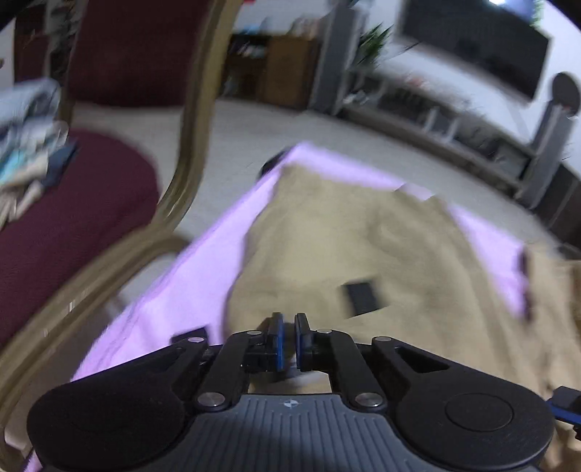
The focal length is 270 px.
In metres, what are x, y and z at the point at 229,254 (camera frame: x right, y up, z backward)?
(-0.048, 0.002, -0.207)

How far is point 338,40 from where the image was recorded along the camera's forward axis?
1445mm

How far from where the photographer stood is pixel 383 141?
5.655 feet

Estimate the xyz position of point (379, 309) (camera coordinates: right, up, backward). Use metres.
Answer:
(0.063, -0.038, -0.184)

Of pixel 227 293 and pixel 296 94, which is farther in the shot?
pixel 296 94

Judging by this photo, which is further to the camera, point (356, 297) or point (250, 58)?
point (250, 58)

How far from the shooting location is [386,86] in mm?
1615

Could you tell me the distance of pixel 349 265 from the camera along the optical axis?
21.2cm

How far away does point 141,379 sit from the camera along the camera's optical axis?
62 mm

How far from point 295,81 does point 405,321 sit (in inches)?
76.76

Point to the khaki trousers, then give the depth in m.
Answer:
[349,247], 0.228 m

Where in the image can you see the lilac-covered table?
[182, 283]

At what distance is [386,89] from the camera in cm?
162.8

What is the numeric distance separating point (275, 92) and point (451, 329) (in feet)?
6.65

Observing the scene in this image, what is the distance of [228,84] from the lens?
182.8 cm

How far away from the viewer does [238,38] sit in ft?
5.14

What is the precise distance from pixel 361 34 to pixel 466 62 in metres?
0.80

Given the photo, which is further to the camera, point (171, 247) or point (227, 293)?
point (171, 247)

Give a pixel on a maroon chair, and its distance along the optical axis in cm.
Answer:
(73, 225), 15.2 cm

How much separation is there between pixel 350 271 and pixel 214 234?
116 millimetres
